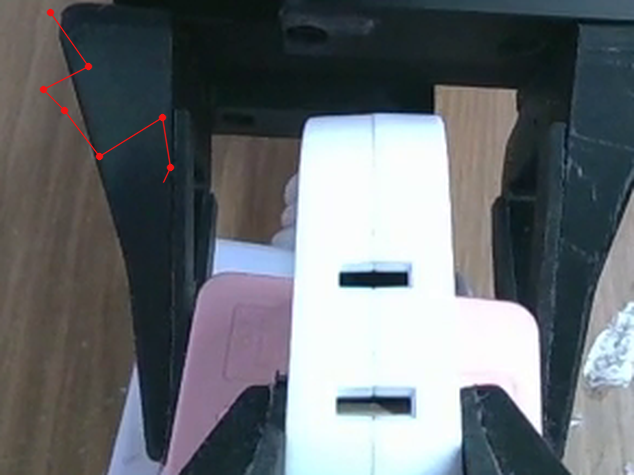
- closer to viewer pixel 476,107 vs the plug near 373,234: The plug near 373,234
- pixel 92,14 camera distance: 14.6 cm
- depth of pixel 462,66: 16.2 cm
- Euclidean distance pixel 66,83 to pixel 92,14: 13.1 cm
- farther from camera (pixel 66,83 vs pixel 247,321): Pixel 66,83
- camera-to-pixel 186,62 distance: 15.8 cm
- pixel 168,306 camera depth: 14.8 cm
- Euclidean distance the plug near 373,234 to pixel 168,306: 6.8 cm
